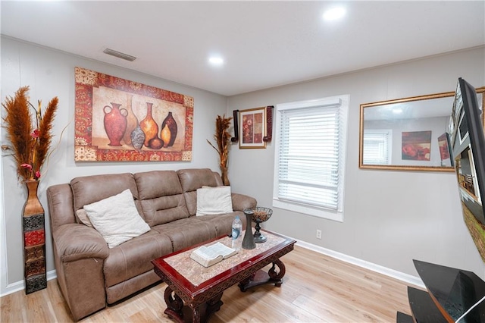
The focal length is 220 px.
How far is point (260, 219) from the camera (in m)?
2.145
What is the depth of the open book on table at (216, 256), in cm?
179.4
